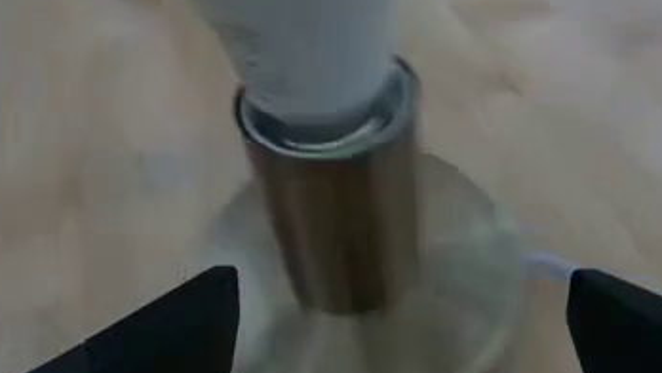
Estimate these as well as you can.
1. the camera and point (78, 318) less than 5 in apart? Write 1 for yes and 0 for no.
0
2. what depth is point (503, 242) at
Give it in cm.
19.2 cm.
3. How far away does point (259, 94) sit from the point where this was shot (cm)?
The depth is 12.0 cm.
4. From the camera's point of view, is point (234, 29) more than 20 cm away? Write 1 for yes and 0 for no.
0
